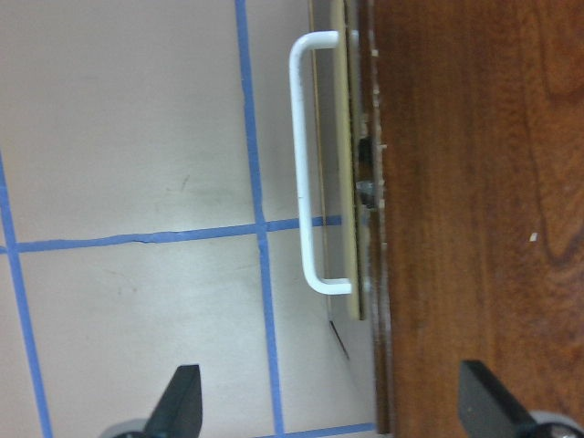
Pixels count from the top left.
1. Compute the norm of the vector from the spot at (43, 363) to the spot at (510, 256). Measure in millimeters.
approx 443 millimeters
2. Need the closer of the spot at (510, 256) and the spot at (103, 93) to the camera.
the spot at (510, 256)
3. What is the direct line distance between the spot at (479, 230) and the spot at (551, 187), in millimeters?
About 46 millimeters.
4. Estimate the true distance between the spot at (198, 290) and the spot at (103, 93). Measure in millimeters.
They're about 212 millimeters apart.
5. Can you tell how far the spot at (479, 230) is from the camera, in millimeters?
About 229 millimeters from the camera.
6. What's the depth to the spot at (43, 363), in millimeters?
The depth is 431 millimeters.
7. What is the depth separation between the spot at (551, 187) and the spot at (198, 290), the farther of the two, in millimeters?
206 millimeters, approximately.
